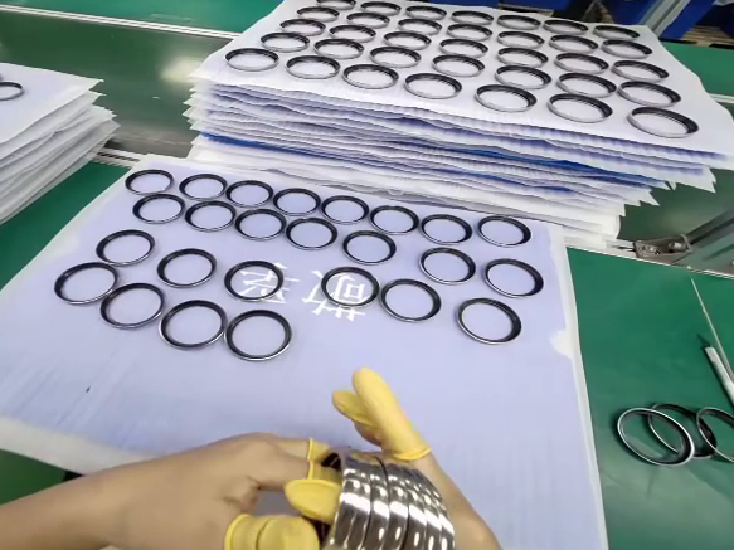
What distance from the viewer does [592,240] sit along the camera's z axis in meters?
0.522

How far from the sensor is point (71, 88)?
1.477 feet

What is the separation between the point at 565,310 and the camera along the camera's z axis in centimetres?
41.3

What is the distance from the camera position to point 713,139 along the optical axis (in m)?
0.374

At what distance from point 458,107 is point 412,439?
1.121ft

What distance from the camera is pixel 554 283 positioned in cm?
42.8

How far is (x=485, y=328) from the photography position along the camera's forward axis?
38.7 centimetres

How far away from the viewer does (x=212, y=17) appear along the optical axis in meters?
0.948

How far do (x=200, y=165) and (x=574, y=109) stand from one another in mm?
400

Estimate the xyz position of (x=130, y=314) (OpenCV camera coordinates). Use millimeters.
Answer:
(-210, 47, 336)

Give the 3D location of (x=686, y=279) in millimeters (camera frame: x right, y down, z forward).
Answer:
(399, 0, 579)

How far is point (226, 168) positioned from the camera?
446 millimetres

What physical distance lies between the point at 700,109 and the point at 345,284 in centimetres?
40.0

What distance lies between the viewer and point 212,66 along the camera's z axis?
0.340 meters

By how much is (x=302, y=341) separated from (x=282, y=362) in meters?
0.028

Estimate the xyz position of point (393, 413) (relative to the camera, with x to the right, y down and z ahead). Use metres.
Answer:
(0.010, 0.091, 0.223)

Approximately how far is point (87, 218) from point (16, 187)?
0.579 feet
